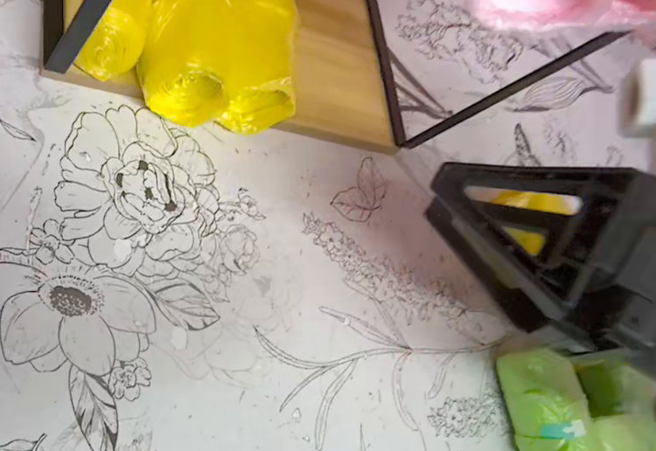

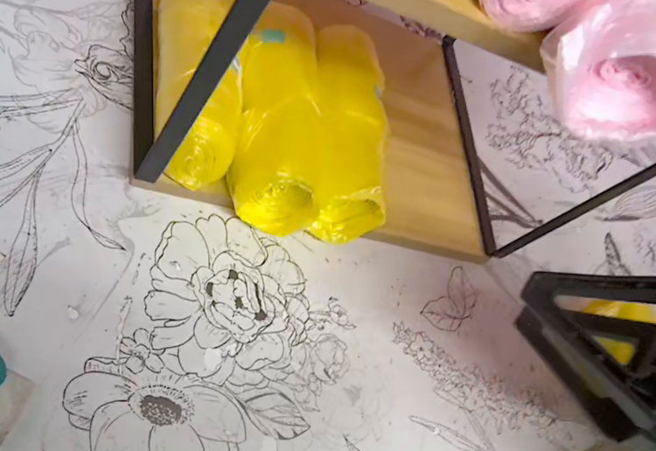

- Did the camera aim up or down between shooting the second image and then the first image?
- Down
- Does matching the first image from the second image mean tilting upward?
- No
